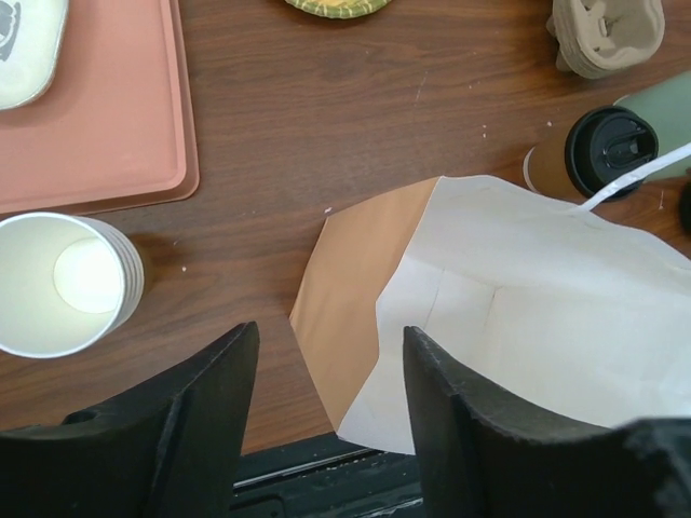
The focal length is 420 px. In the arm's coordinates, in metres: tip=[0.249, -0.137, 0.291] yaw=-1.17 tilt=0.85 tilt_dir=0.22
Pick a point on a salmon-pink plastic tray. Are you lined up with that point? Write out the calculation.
Salmon-pink plastic tray: pixel (109, 119)
Where the gripper would land, going straight down: (283, 282)
Gap right in the image ≈ -0.154 m
Gap up in the image ≈ 0.147 m
Image right, in the arm's axes = (cos(yaw), sin(yaw)) = (cos(-1.17), sin(-1.17)) = (0.390, -0.921)
Image up, in the arm's axes = (-sin(yaw), cos(yaw)) = (0.921, 0.390)
Move = gap right · image right + gap up · image up = -0.154 · (0.390, -0.921) + 0.147 · (0.921, 0.390) = (0.075, 0.199) m
Goal = tip + move = (0.249, -0.137) + (0.075, 0.199) = (0.324, 0.062) m
Length of the move = √(0.075² + 0.199²) = 0.213 m
Lined up (within 0.02 m)? 0.213 ≥ 0.02, so no
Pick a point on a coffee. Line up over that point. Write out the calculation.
Coffee: pixel (605, 151)
Where the gripper would land, going straight down: (283, 282)
Gap right in the image ≈ 0.280 m
Gap up in the image ≈ 0.122 m
Image right, in the arm's axes = (cos(yaw), sin(yaw)) = (cos(-1.17), sin(-1.17)) = (0.390, -0.921)
Image up, in the arm's axes = (-sin(yaw), cos(yaw)) = (0.921, 0.390)
Move = gap right · image right + gap up · image up = 0.280 · (0.390, -0.921) + 0.122 · (0.921, 0.390) = (0.222, -0.210) m
Goal = tip + move = (0.249, -0.137) + (0.222, -0.210) = (0.471, -0.347) m
Length of the move = √(0.222² + (-0.210)²) = 0.306 m
Lined up to begin with (within 0.02 m)? 0.306 ≥ 0.02, so no
